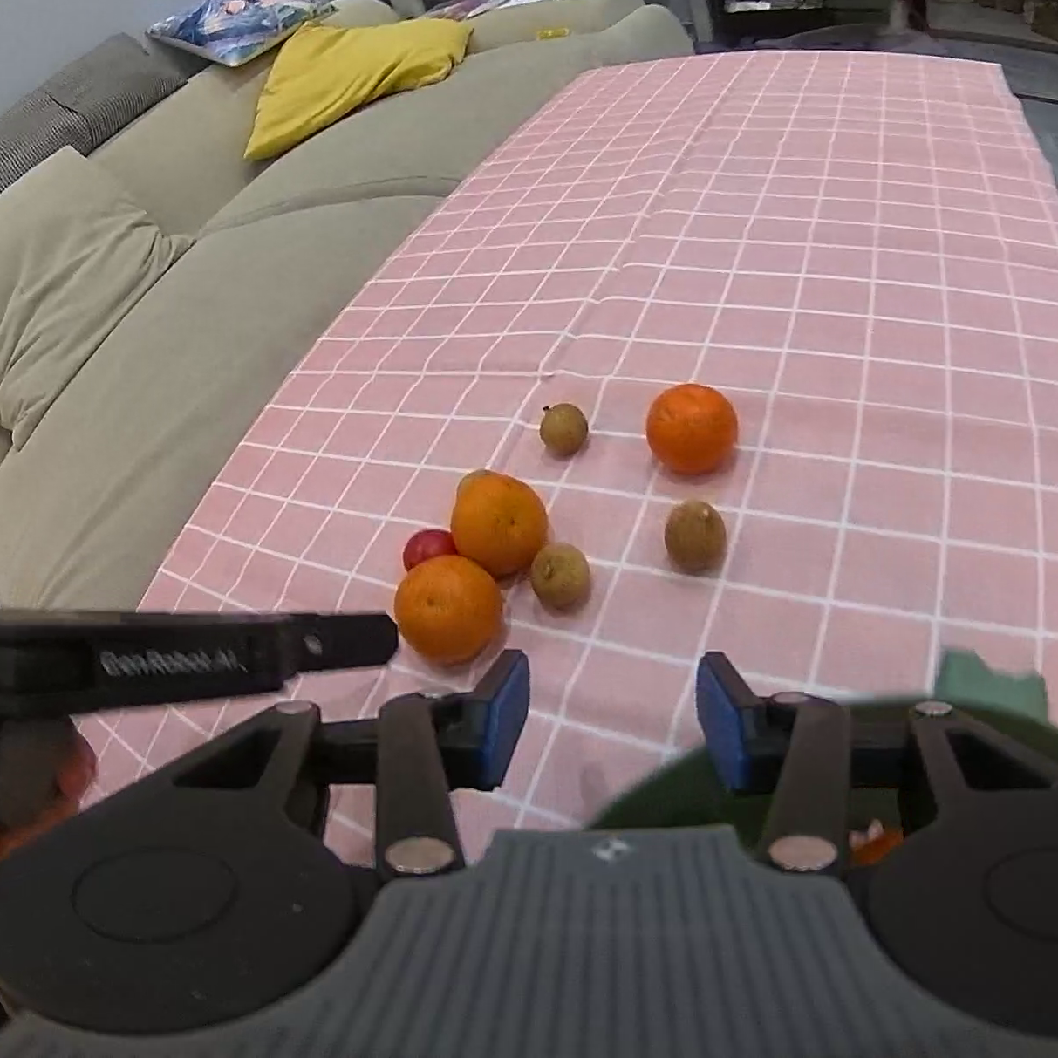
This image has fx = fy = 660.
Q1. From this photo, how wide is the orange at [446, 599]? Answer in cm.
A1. I'd estimate 4.6 centimetres.

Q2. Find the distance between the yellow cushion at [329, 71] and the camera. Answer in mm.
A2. It's roughly 994 millimetres from the lens.

